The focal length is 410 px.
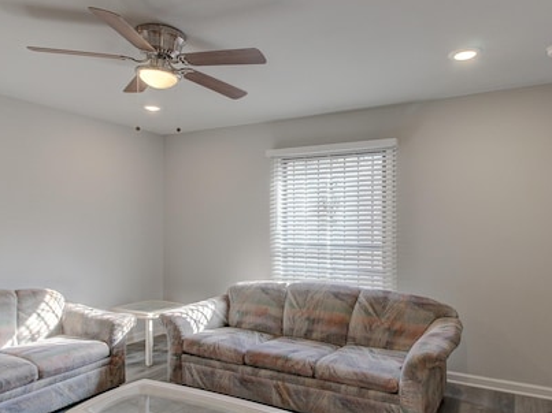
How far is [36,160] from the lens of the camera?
4.02 meters

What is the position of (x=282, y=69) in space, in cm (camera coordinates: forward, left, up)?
(306, -6, 98)

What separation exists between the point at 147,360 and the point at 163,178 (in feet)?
7.43

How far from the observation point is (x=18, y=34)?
259cm

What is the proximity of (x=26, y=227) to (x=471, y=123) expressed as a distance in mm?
4106

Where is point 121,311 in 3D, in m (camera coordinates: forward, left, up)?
(4.37, 1.62, -1.11)

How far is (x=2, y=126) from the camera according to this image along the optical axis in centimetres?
378

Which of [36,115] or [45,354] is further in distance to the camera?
[36,115]

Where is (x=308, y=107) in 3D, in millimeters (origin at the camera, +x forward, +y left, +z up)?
(4040, -323, 945)

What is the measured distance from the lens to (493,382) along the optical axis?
3.34m

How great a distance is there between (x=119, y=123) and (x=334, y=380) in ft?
11.9

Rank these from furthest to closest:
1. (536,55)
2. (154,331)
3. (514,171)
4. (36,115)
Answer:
(154,331), (36,115), (514,171), (536,55)

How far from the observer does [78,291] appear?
435 centimetres

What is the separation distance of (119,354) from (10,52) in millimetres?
2402

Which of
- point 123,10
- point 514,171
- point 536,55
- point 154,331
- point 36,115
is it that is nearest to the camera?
point 123,10

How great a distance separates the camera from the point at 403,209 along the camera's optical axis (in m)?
3.81

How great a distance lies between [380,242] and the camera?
3883mm

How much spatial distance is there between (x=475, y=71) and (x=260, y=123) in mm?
2291

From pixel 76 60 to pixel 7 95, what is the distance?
1.27 meters

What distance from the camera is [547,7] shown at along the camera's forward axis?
2.15 meters

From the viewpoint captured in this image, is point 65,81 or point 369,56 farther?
point 65,81

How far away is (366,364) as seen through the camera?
2845 millimetres

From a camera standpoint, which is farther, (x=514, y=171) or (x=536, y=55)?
(x=514, y=171)
